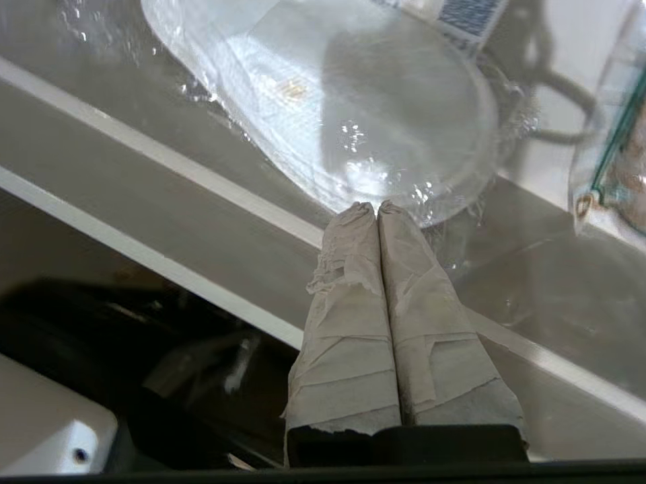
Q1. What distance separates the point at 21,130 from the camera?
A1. 24.9 cm

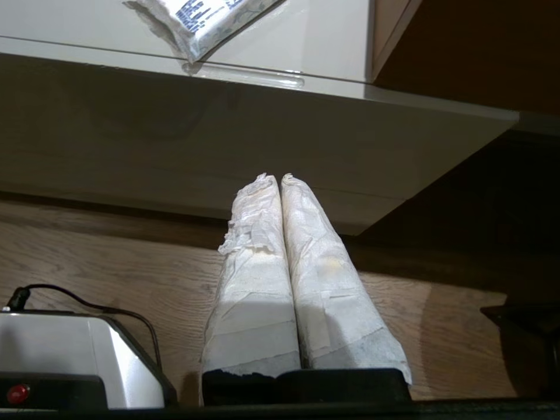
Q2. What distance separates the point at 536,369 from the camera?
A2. 100.8 cm

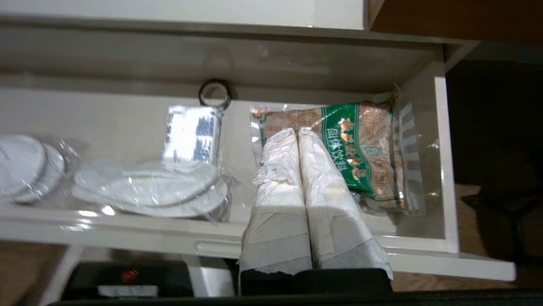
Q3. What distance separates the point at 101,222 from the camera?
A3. 34.0 cm

